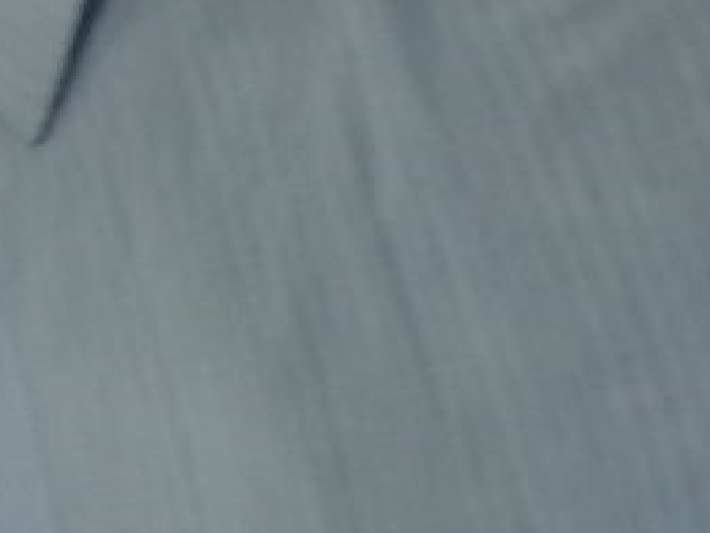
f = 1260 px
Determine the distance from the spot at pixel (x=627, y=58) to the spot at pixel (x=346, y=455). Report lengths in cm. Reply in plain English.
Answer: The segment joining the spot at pixel (x=627, y=58) and the spot at pixel (x=346, y=455) has a length of 9.8 cm.
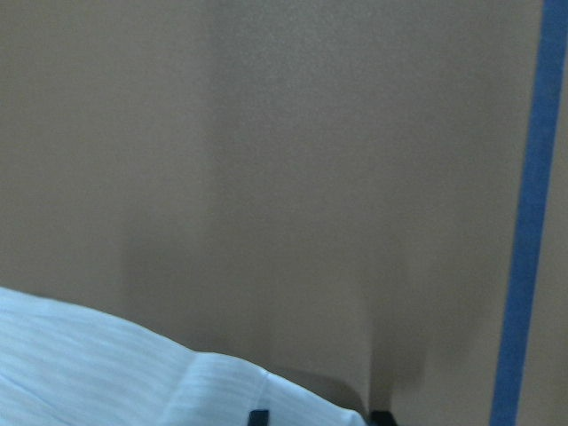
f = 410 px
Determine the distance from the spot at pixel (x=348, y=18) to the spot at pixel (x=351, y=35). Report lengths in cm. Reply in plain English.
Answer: The segment joining the spot at pixel (x=348, y=18) and the spot at pixel (x=351, y=35) has a length of 0.6 cm.
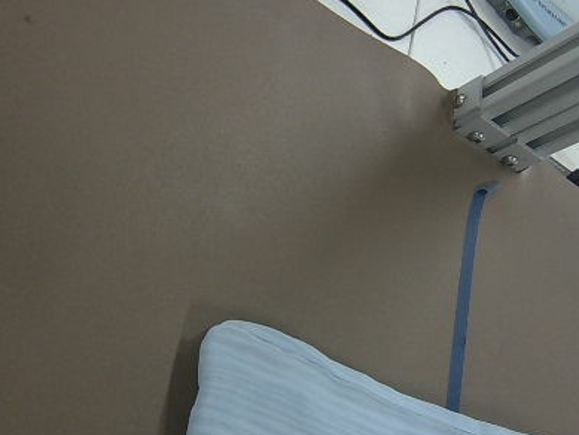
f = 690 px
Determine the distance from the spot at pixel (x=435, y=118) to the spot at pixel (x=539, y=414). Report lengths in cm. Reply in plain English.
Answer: The segment joining the spot at pixel (x=435, y=118) and the spot at pixel (x=539, y=414) has a length of 19.3 cm.
